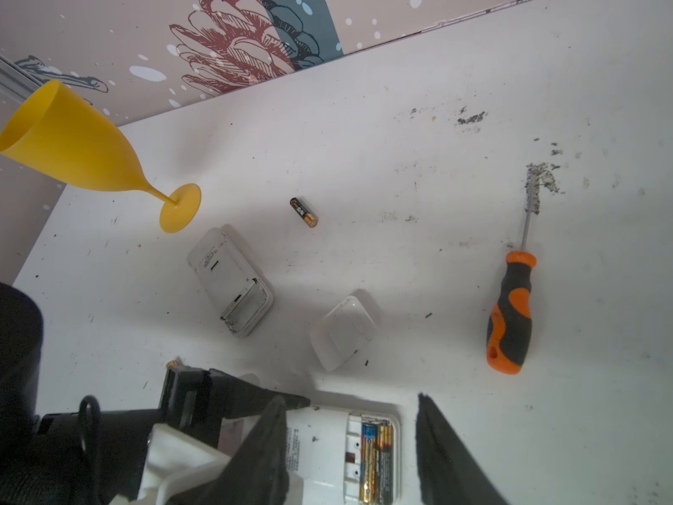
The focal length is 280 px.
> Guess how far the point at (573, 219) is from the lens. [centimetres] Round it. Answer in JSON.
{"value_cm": 21}
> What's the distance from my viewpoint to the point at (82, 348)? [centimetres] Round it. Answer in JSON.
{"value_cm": 40}
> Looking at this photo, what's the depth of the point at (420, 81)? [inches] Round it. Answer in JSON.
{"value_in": 12}
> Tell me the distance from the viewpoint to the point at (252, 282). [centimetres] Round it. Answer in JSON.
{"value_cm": 30}
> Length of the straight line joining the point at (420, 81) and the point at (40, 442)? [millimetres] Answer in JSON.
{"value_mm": 398}
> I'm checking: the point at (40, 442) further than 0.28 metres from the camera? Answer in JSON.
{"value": false}
